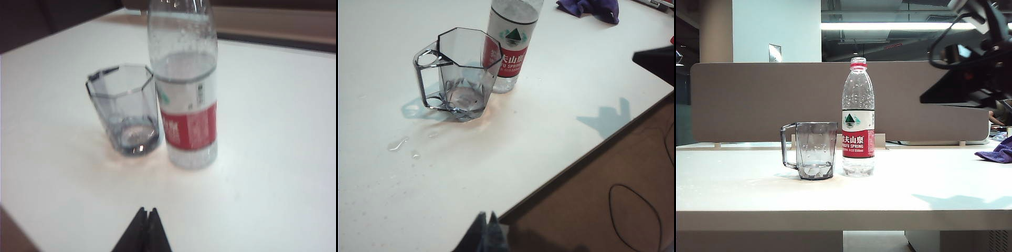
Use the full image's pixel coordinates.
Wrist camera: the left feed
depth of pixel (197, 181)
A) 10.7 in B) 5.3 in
A)
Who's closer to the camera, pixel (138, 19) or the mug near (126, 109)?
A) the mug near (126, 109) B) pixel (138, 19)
A)
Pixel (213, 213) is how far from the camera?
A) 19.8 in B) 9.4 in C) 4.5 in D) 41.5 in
B)
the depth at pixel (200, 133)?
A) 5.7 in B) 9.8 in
B)
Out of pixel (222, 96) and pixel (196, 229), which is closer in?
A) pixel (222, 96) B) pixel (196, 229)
B)
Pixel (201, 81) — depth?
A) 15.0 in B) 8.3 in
B)
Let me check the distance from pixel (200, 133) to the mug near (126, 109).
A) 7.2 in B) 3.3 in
B)
